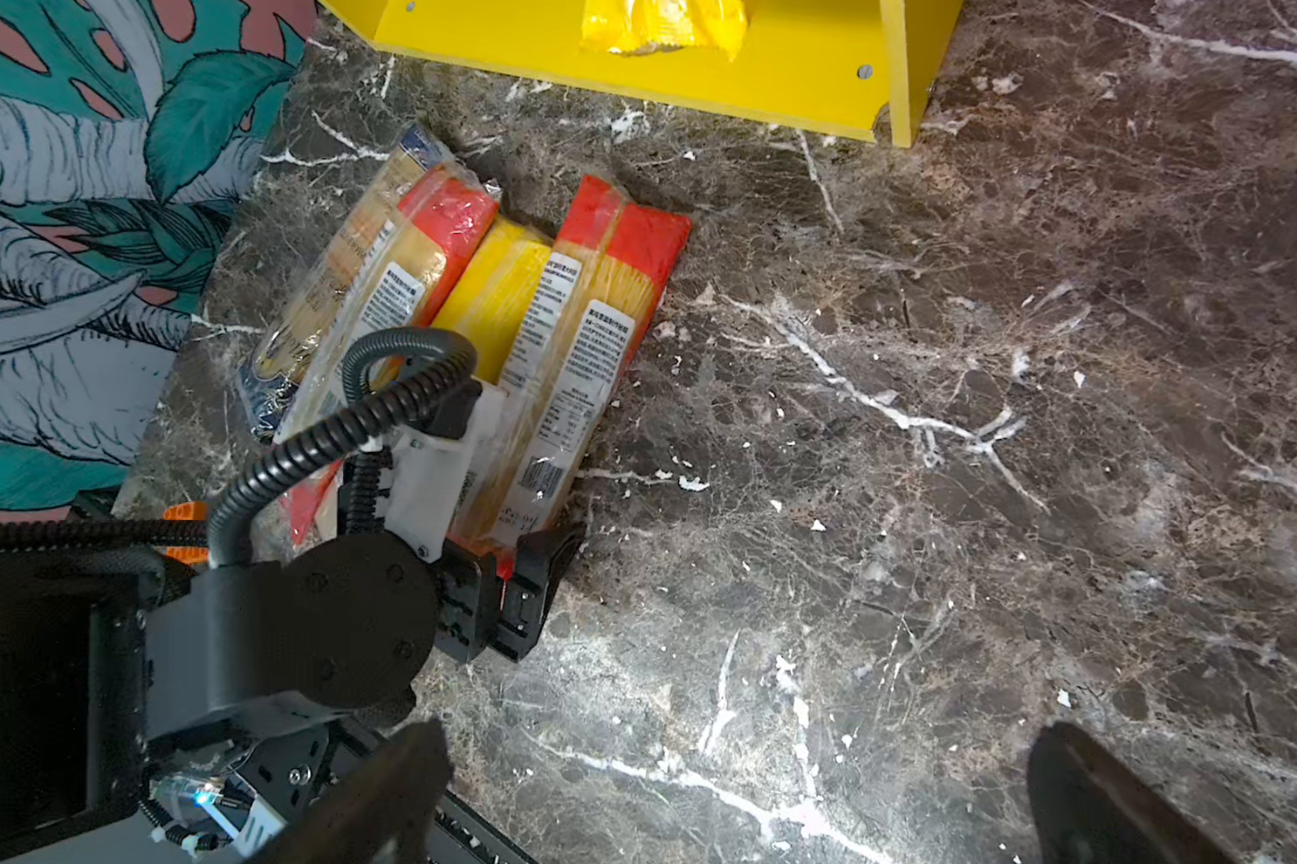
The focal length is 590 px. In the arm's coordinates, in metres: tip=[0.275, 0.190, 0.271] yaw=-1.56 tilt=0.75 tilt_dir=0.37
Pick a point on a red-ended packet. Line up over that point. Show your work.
Red-ended packet: at (579, 348)
Where the gripper would land: (877, 617)
Offset right in the picture ≈ -0.186 m
Offset up in the picture ≈ 0.159 m
Picture right, in the arm's axes = (cos(yaw), sin(yaw)) = (cos(-1.56), sin(-1.56)) = (0.011, -1.000)
Picture up, in the arm's axes = (-sin(yaw), cos(yaw)) = (1.000, 0.011)
Move = offset right × picture right + offset up × picture up = -0.186 × (0.011, -1.000) + 0.159 × (1.000, 0.011) = (0.157, 0.188) m
Target = tip + move = (0.275, 0.190) + (0.157, 0.188) = (0.432, 0.378) m
Distance to move = √(0.157² + 0.188²) = 0.245 m
Lined up already (within 0.02 m)? 0.245 ≥ 0.02, so no
